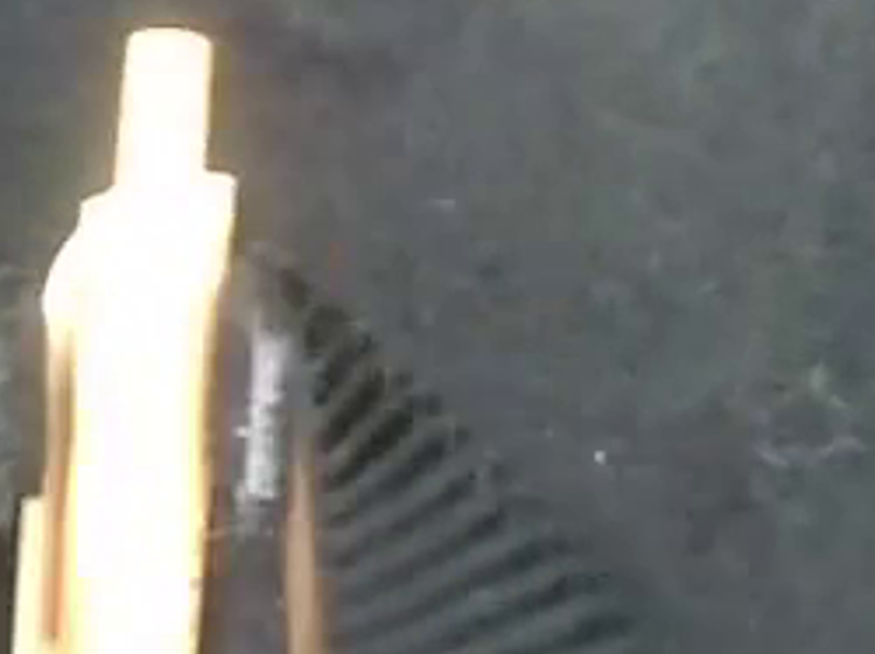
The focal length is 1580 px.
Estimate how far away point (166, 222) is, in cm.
11.9
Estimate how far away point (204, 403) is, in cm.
11.9
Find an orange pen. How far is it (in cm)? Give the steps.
Pixel: (120, 480)
Edges: (44, 492), (212, 506)
Span in the image = √((212 − 44)² + (506 − 492)²) = 169 px
Actual span ≈ 1.3 cm
Distance from the camera = focal length × actual span / span in the image = 1580 × 1.3 / 169 = 12.2 cm
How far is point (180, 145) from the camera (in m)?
0.12
